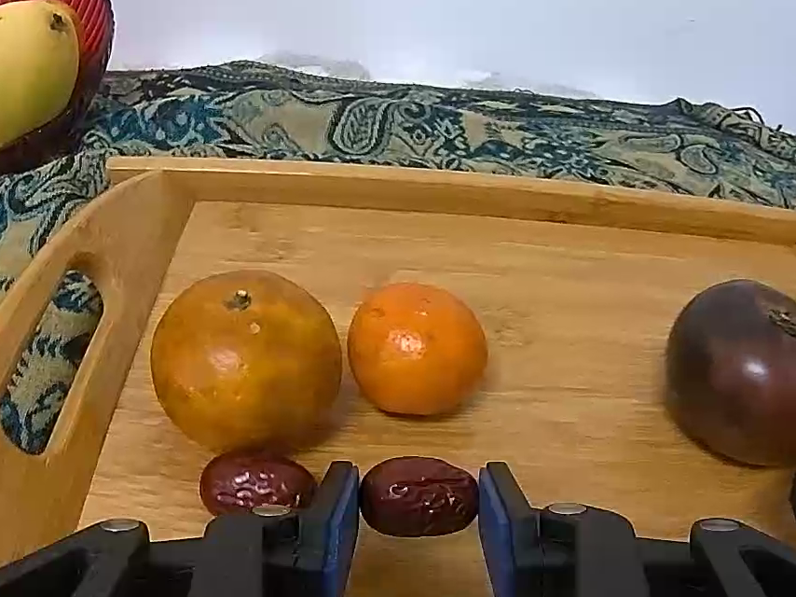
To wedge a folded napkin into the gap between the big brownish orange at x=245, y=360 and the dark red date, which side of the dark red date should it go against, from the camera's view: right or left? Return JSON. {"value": "left"}
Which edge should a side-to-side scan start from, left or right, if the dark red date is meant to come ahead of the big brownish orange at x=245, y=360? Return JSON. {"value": "right"}
